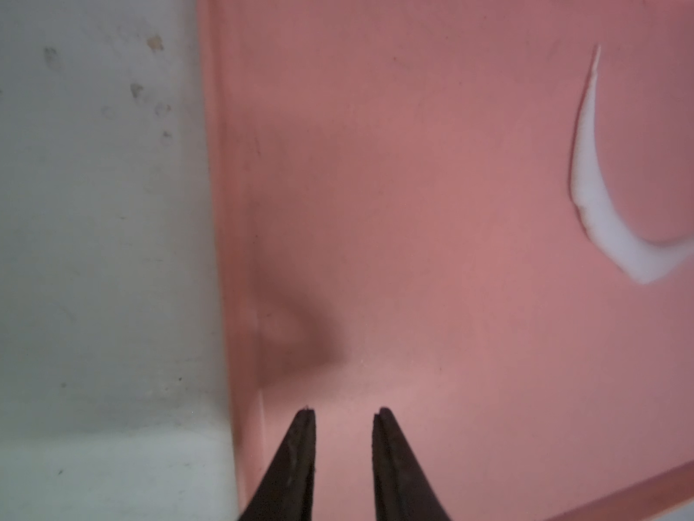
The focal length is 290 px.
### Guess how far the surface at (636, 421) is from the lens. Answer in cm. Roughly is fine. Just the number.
17

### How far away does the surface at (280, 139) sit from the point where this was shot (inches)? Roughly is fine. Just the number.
4

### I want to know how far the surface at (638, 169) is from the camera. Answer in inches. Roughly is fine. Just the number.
6

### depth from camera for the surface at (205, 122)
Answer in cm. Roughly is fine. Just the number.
9

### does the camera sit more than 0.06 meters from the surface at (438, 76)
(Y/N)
Y

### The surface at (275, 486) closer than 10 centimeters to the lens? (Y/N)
Y

